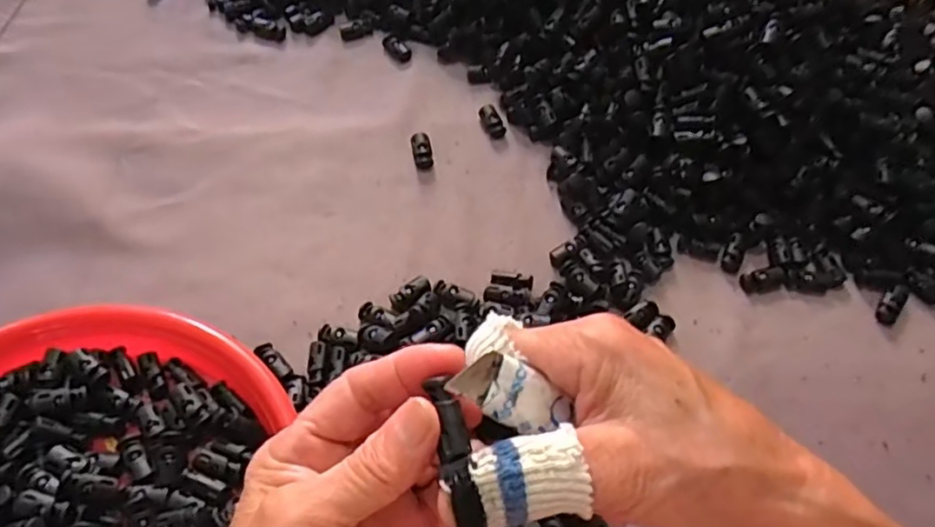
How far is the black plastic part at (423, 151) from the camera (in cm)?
47.5
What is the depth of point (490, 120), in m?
0.489
